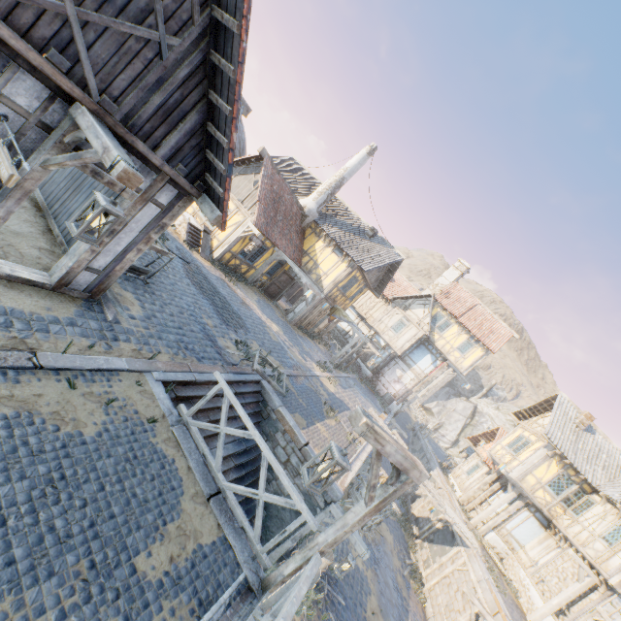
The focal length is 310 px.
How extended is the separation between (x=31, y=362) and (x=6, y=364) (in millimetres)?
294

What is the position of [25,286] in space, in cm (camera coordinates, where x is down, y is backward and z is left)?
(-40, -516, 473)

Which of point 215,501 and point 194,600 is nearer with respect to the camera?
point 194,600

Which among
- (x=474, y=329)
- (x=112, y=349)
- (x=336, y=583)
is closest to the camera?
(x=112, y=349)

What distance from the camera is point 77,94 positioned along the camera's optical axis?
3.65 meters

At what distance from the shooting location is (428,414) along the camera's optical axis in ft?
195

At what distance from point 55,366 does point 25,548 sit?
234 centimetres

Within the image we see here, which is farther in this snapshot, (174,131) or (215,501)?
(215,501)

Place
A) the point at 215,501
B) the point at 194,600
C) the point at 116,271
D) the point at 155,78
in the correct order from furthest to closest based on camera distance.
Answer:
1. the point at 116,271
2. the point at 215,501
3. the point at 155,78
4. the point at 194,600

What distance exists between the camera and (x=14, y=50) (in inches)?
130

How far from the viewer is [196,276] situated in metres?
12.5

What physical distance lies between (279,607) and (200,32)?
7078mm

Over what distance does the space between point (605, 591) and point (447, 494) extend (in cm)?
840

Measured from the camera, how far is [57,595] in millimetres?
2852

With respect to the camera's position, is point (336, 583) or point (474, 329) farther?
point (474, 329)

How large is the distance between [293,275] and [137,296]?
14349 millimetres

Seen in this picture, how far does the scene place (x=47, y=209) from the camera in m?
7.13

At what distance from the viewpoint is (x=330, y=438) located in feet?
37.4

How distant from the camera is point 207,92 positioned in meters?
4.50

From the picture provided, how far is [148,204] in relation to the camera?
18.2 ft

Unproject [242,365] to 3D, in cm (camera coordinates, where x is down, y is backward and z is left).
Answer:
(172, -977, 215)

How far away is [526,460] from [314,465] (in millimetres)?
20781

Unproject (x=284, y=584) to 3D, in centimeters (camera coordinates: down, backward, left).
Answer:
(359, -407, 34)
